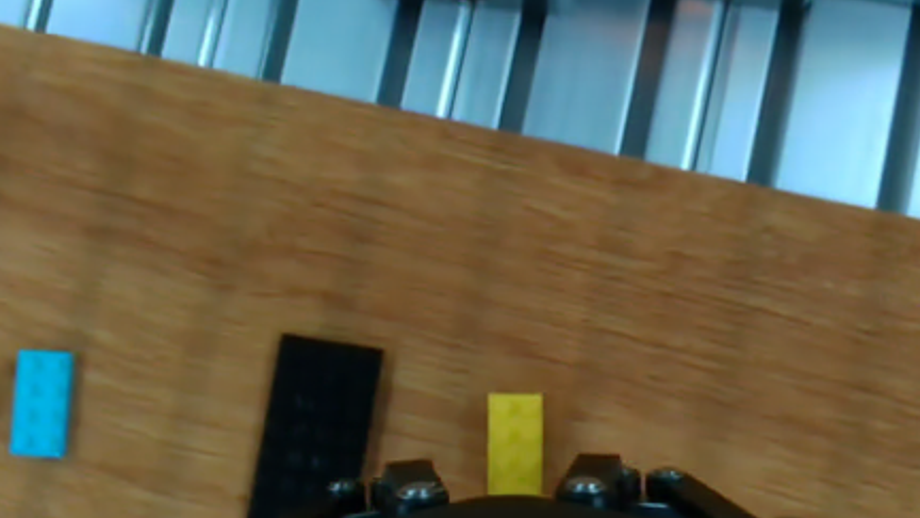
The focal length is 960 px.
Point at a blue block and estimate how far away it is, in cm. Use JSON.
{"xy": [43, 386], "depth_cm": 29.9}
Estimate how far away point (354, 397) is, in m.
0.295
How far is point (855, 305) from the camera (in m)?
0.294
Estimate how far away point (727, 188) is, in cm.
29.9
